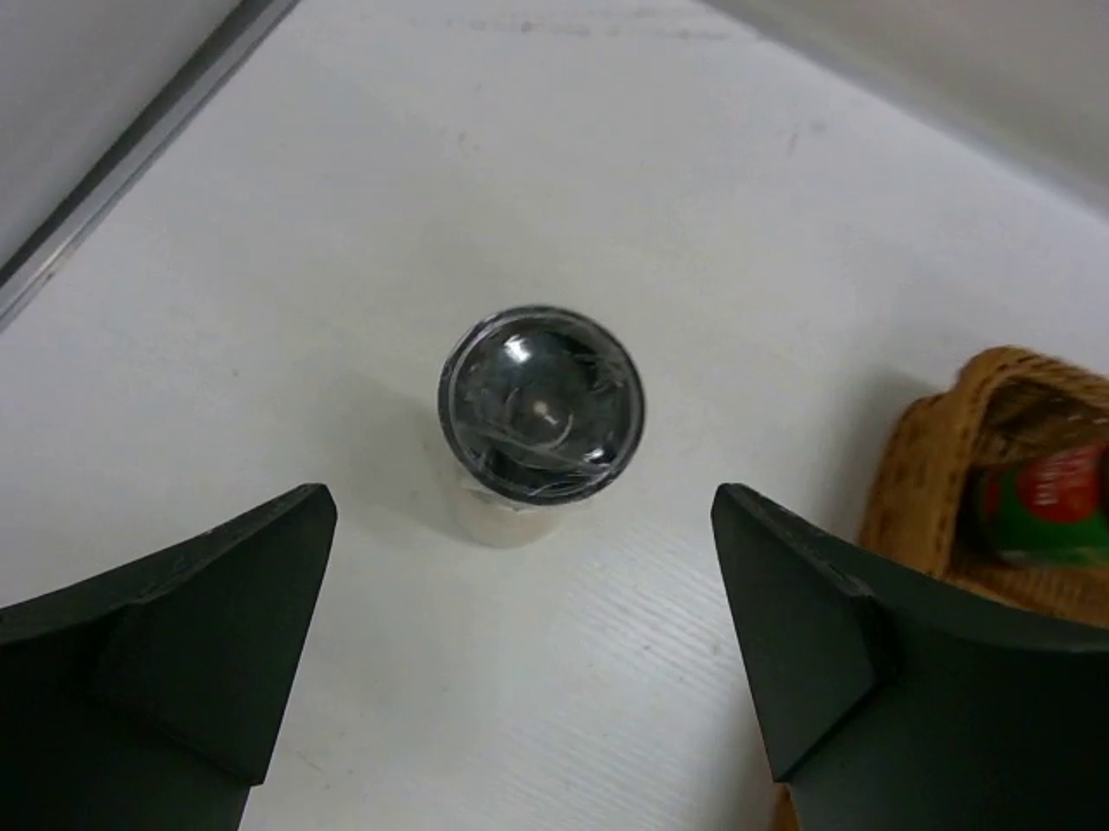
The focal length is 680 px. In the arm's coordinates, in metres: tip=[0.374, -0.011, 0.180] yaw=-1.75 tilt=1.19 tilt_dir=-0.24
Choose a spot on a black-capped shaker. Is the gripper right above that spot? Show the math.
Black-capped shaker: pixel (539, 411)
Spot straight below the gripper: (472, 571)
Offset right in the picture ≈ 0.011 m
Offset up in the picture ≈ 0.035 m
Picture right, in the arm's axes = (cos(yaw), sin(yaw)) = (cos(-1.75), sin(-1.75)) = (-0.178, -0.984)
Picture up, in the arm's axes = (-sin(yaw), cos(yaw)) = (0.984, -0.178)
Move = offset right · picture right + offset up · picture up = 0.011 · (-0.178, -0.984) + 0.035 · (0.984, -0.178) = (0.032, -0.017) m
Target = tip + move = (0.374, -0.011) + (0.032, -0.017) = (0.406, -0.028) m
Distance to move = √(0.032² + (-0.017)²) = 0.036 m
Lined up (within 0.02 m)? 0.036 ≥ 0.02, so no
